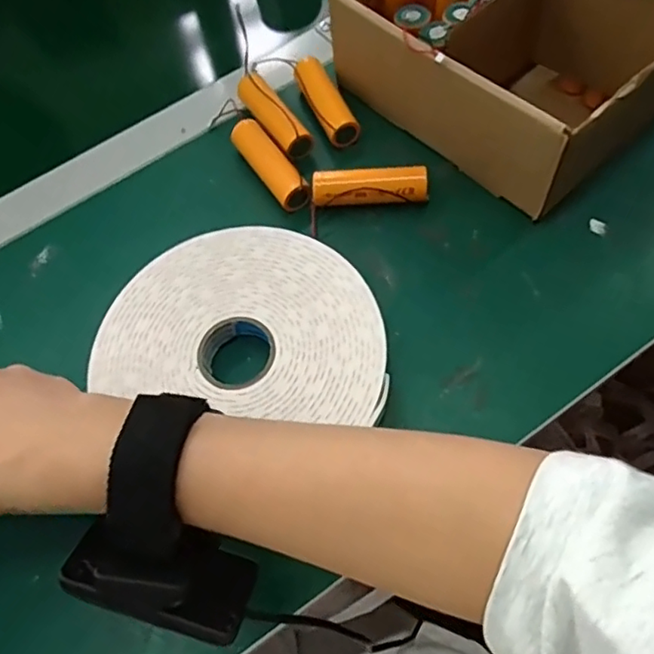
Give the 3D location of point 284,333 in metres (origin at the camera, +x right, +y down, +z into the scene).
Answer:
(-0.024, 0.004, 0.328)

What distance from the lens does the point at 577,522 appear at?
180 mm

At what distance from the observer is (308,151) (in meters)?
0.402

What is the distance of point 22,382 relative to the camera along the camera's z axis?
249mm

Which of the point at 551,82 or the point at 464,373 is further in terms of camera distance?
the point at 551,82

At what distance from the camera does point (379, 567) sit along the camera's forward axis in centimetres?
19.5

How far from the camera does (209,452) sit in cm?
20.6

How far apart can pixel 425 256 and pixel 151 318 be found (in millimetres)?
168

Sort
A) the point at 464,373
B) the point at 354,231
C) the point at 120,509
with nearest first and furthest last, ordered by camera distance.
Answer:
the point at 120,509 < the point at 464,373 < the point at 354,231

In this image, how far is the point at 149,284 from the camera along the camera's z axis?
349mm

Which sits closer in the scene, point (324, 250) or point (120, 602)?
point (120, 602)

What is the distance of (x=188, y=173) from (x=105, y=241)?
0.072 metres

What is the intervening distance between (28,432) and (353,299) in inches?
7.03

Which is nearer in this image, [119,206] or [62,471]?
[62,471]

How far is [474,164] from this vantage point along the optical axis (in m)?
0.374

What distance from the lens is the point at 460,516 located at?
0.614 ft

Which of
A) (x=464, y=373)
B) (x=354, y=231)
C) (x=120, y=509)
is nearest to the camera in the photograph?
(x=120, y=509)

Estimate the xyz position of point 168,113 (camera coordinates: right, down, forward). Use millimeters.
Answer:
(-115, -155, 431)

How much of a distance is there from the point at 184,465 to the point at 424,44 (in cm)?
27.4

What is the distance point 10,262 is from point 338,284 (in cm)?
22.0

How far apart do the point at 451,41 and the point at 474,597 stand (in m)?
0.295

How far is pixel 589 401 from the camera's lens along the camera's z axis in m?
0.807

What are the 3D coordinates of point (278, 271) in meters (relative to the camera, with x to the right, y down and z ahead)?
(-0.028, -0.032, 0.344)
